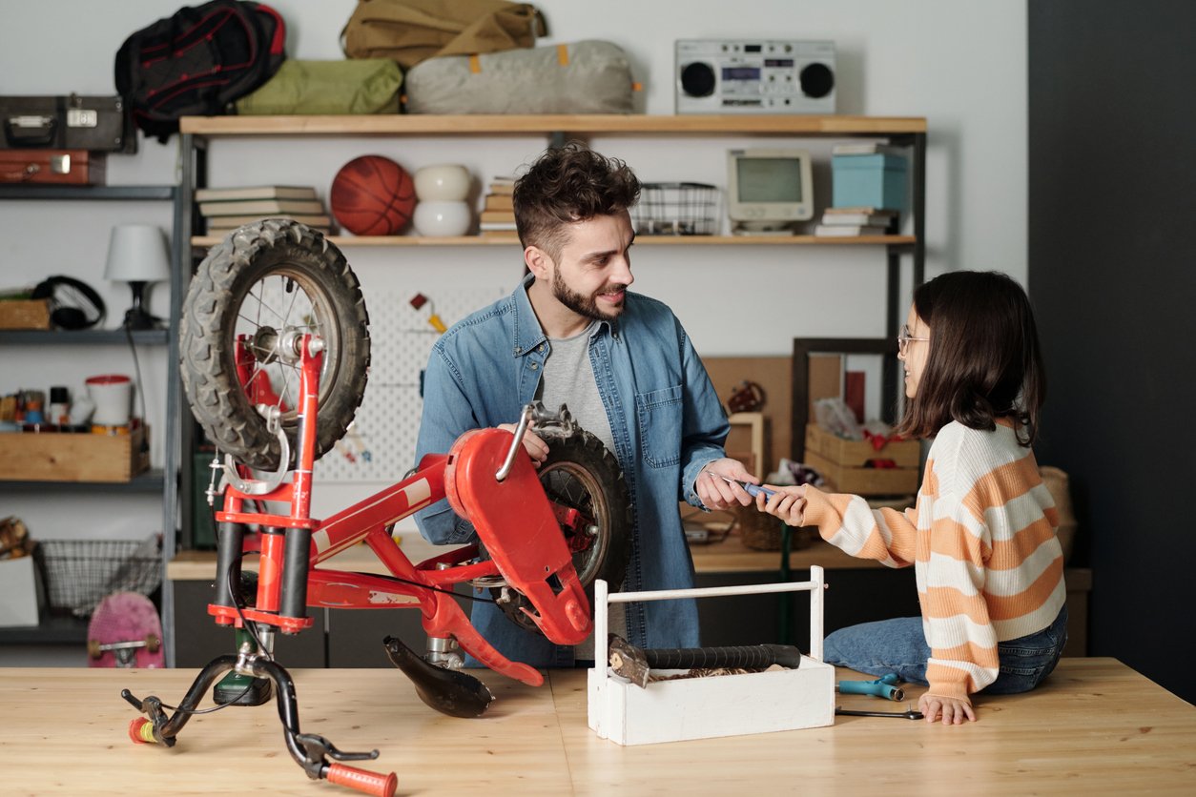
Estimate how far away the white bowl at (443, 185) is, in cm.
371.9
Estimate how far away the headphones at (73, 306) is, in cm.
383.8
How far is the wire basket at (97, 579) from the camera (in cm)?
381.1
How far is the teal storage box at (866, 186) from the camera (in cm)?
369.5
